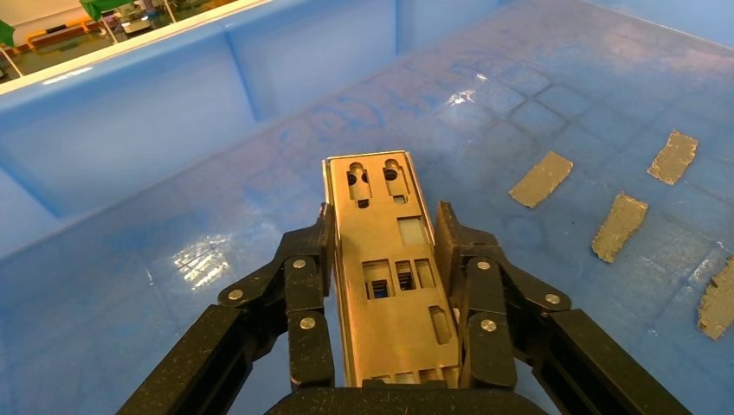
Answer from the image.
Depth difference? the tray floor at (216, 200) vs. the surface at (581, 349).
about 13.2 cm
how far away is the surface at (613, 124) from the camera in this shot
about 24.1 cm
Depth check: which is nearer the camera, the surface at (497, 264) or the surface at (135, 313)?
the surface at (497, 264)
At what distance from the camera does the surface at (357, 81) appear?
about 28.3 cm
